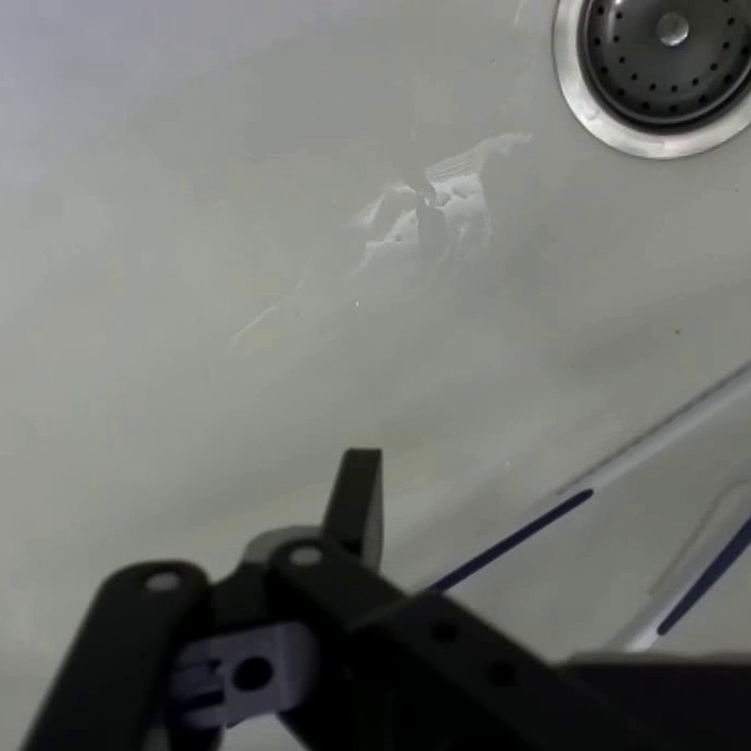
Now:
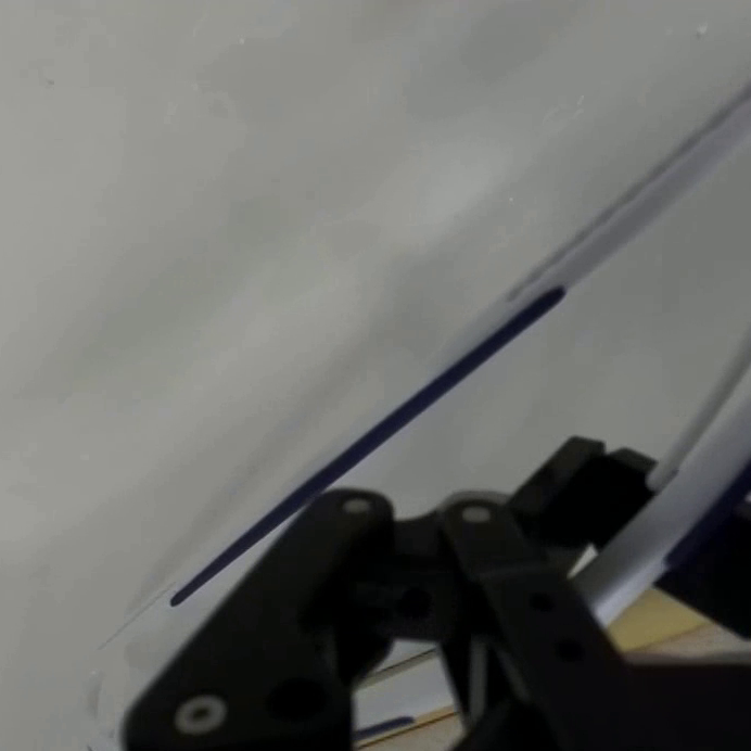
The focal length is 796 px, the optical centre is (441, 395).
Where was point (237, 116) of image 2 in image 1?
[404, 363]
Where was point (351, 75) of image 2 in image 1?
[490, 356]
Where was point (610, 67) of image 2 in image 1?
[661, 392]
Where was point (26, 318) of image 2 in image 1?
[184, 465]
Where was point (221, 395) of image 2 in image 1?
hidden
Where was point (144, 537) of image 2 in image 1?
hidden
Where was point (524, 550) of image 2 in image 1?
on the gripper
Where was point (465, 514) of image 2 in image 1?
on the gripper
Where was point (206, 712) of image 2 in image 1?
on the gripper
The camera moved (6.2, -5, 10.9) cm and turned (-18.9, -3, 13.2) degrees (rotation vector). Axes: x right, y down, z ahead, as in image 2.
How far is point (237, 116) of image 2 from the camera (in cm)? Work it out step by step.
Same point in image 1: (404, 363)
Lens distortion: small
With the camera's turn undone = (404, 363) rotated by (18.9, 3, -13.2) degrees = (406, 94)
Parallax in x = 406 − 237 = 169 px
Pixels from centre = 406 − 441 = -35 px
Depth = (focal length × move right − pixels from centre × move ahead) / parallax = (796 × 6.2 − (-35) × 10.9) / 169 = (4935.2 − (-381.5)) / 169 = 5316.7 / 169 = 31.5 cm
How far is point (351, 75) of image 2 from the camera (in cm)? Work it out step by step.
Same point in image 1: (490, 356)
Lens distortion: small
With the camera's turn undone = (490, 356) rotated by (18.9, 3, -13.2) degrees = (494, 63)
Parallax in x = 494 − 351 = 143 px
Pixels from centre = 494 − 441 = 53 px
Depth = (focal length × move right − pixels from centre × move ahead) / parallax = (796 × 6.2 − 53 × 10.9) / 143 = (4935.2 − 577.7) / 143 = 4357.5 / 143 = 30.5 cm
